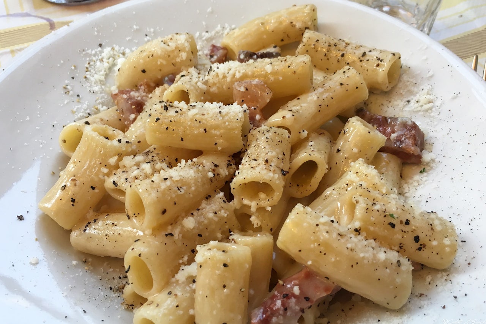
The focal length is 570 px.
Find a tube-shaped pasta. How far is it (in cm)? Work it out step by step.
Location: (347, 257)
Endpoints: (284, 223), (409, 292)
Size in pixels = √((409 - 284)² + (292 - 223)²) = 143 px
Real size ≈ 4.5 cm
Depth = focal length · real size / size in pixels = 570 · 4.5 / 143 = 17.9 cm
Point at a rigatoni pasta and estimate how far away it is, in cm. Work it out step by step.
Location: (354, 57)
Endpoints: (300, 43), (399, 74)
Size in pixels = √((399 - 300)² + (74 - 43)²) = 104 px
Real size ≈ 4.5 cm
Depth = focal length · real size / size in pixels = 570 · 4.5 / 104 = 24.7 cm
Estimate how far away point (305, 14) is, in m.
0.260
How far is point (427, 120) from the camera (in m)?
0.233
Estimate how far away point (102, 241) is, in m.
0.205
